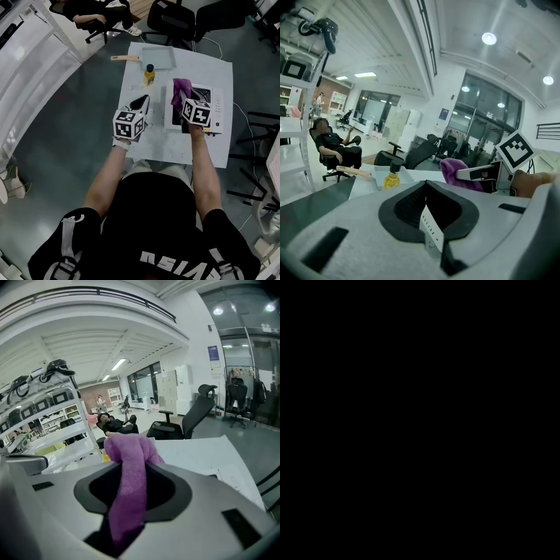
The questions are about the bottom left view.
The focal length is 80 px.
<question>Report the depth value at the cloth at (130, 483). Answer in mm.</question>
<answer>72 millimetres</answer>
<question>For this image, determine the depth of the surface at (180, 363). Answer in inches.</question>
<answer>99.0 inches</answer>
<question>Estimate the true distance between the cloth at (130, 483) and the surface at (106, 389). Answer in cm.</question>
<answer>578.5 centimetres</answer>
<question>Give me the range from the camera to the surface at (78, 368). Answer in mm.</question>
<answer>2535 millimetres</answer>
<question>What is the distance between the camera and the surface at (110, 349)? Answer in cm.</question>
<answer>209.3 centimetres</answer>
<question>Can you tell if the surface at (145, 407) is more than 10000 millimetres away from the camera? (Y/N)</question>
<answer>N</answer>
